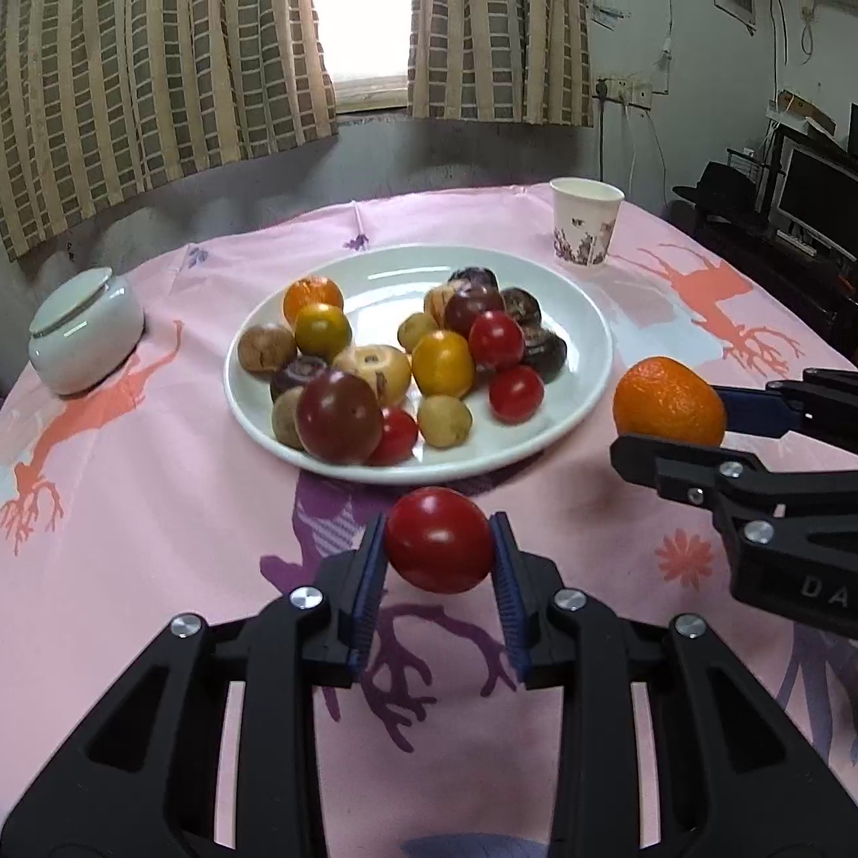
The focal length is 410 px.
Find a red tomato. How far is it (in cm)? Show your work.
Position in the image: (440, 550)
Edges: (385, 540), (494, 540)
Span in the image = 494 - 385 = 109 px
Real span ~ 2.9 cm
Distance from the camera = focal length * real span / span in the image = 410 * 2.9 / 109 = 10.9 cm
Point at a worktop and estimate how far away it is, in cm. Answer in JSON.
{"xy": [173, 528], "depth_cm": 18.6}
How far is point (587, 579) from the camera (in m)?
0.166
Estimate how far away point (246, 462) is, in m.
0.218
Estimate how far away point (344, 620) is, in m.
0.075
